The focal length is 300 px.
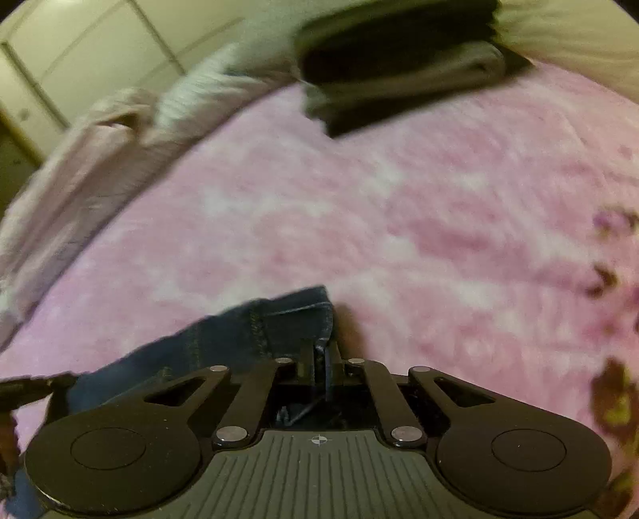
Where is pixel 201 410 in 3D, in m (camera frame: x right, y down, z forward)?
(-0.031, 0.033, 0.065)

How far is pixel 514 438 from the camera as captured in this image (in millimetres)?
49

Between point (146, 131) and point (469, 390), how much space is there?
0.656 m

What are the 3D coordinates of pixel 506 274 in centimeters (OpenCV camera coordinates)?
(12.2, -0.2, 17.0)

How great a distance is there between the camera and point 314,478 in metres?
0.047

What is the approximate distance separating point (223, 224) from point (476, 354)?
278 mm

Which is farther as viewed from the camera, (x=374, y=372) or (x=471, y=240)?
(x=471, y=240)

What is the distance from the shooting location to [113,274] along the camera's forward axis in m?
0.389

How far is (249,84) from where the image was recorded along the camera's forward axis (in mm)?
479

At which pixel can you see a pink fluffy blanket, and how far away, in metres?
(399, 224), 0.223 metres

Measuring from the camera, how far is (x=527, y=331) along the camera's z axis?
14.5 cm

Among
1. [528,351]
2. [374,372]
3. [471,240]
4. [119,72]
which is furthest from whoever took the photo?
[119,72]

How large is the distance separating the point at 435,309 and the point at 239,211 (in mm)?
237

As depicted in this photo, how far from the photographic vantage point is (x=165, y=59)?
1219 mm

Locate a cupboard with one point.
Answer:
(80, 60)

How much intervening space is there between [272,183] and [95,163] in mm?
473

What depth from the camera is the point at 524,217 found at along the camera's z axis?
0.609 feet

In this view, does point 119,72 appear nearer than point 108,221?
No

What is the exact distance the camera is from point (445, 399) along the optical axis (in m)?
0.067
